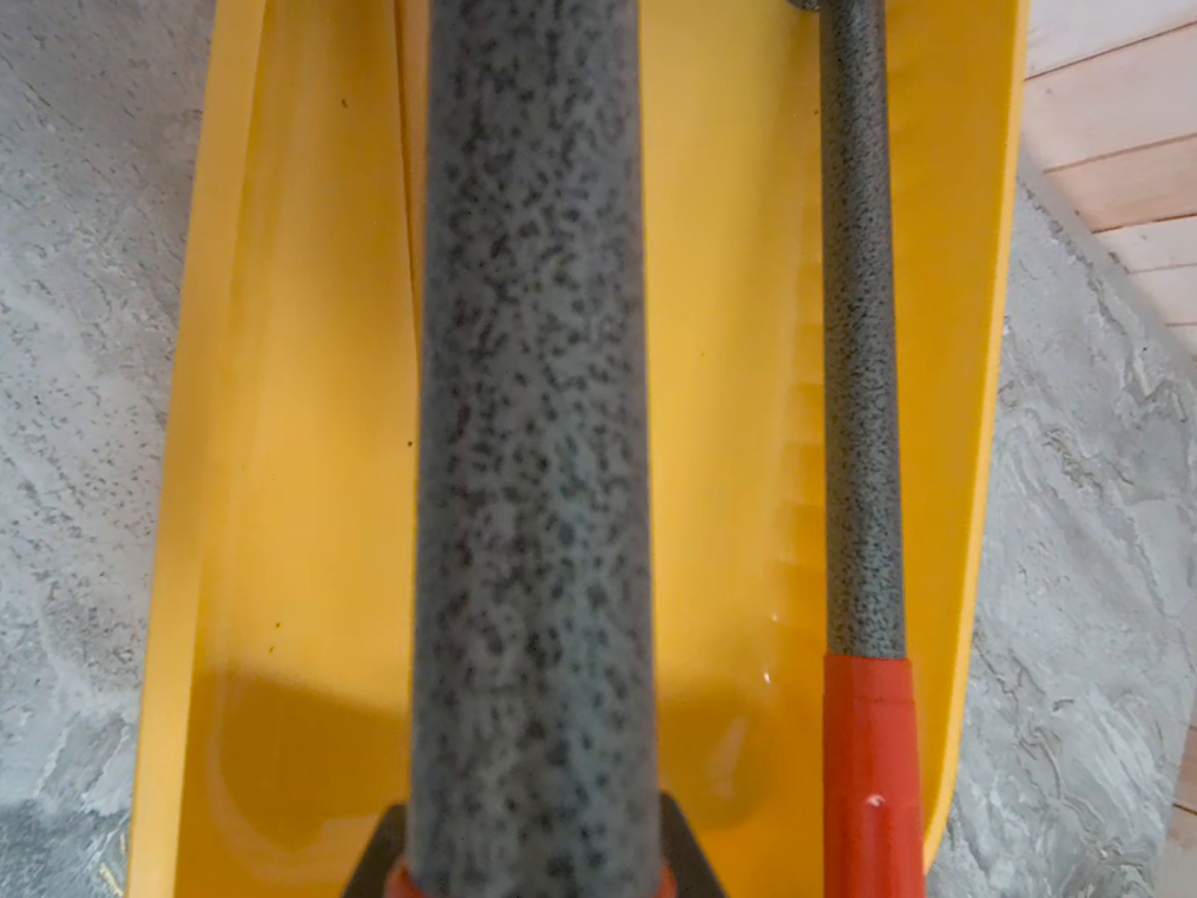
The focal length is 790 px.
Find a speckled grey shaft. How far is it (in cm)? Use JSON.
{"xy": [537, 725], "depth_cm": 5.7}
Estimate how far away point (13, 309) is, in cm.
18.4
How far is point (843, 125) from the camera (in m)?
0.247
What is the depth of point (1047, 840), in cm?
43.8
